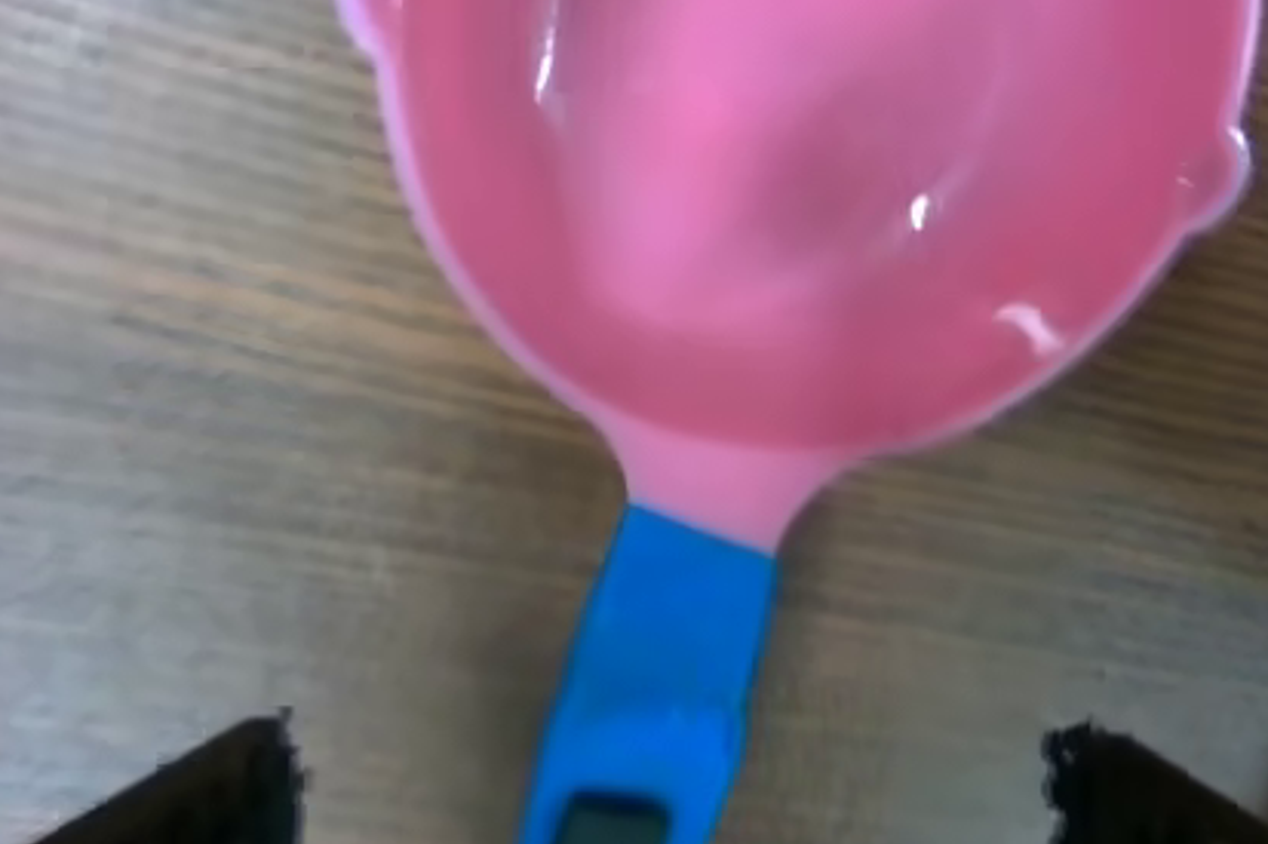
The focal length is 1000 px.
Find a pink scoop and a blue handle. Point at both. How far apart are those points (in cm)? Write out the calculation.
Pink scoop: pixel (805, 151), depth ≈ 11.3 cm
Blue handle: pixel (640, 716), depth ≈ 12.0 cm
Gap in the image plane ≈ 6.9 cm
Depth gap = 12.0 - 11.3 = 0.7 cm
Distance = sqrt(gap in the image plane^2 + depth gap^2) = sqrt(6.9^2 + 0.7^2) = 6.9 cm
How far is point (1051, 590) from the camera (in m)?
0.144
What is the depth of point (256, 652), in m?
0.134
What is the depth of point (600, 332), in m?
0.107
